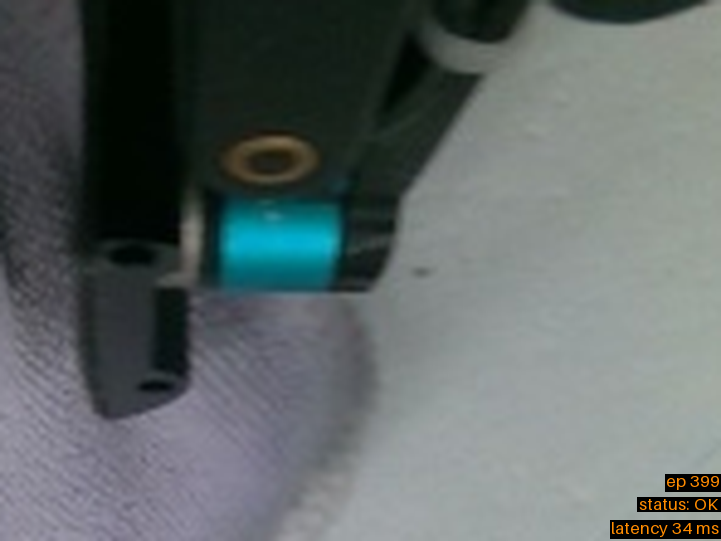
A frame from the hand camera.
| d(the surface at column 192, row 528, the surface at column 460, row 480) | 3.5 cm |
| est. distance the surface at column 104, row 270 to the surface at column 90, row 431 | 2.8 cm |
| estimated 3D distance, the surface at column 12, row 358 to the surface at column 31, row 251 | 1.1 cm |
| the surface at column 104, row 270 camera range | 7.5 cm |
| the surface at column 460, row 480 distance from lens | 12.6 cm |
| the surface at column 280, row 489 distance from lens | 11.1 cm |
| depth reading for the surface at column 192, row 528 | 10.4 cm |
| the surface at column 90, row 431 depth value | 9.8 cm |
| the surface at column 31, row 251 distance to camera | 9.2 cm |
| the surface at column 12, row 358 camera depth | 9.4 cm |
